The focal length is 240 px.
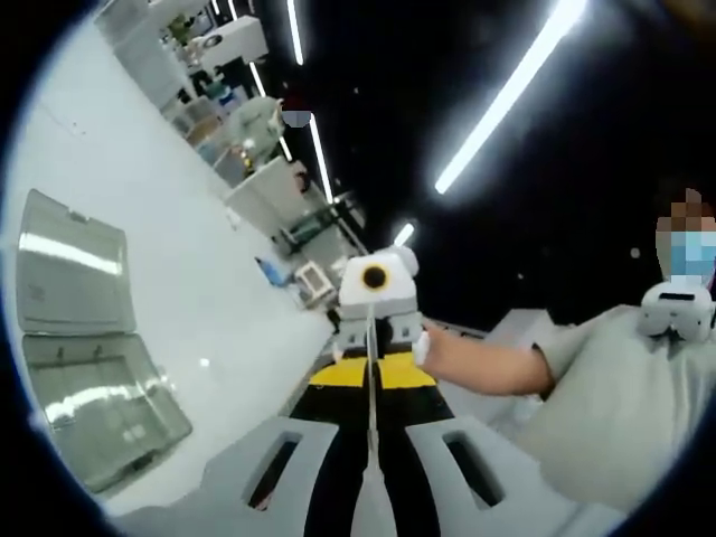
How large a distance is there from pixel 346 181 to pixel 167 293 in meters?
5.203

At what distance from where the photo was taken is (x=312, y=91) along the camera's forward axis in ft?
12.395

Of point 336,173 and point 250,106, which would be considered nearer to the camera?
point 250,106

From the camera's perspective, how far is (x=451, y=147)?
252.1 centimetres

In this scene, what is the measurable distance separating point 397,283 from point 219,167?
1.468m

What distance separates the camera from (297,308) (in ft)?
3.657

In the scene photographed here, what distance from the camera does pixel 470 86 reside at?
5.729ft

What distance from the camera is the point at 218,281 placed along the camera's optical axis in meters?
0.518

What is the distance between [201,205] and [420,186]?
10.760ft

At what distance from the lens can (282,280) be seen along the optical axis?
1.088 metres

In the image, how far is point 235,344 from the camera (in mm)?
416

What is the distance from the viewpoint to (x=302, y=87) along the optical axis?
371.2 cm

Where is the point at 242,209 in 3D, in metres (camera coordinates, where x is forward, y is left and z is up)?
(1.149, 0.681, 0.267)

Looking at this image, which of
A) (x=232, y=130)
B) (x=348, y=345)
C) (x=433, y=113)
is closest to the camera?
(x=348, y=345)

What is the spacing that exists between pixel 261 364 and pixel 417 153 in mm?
3263

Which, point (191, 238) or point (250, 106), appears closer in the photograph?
point (191, 238)

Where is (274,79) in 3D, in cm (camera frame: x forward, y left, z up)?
(370.5, 196.8, 379.6)

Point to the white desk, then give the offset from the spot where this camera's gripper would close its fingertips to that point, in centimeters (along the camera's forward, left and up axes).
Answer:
(168, 280), offset (19.1, 35.6, 1.2)
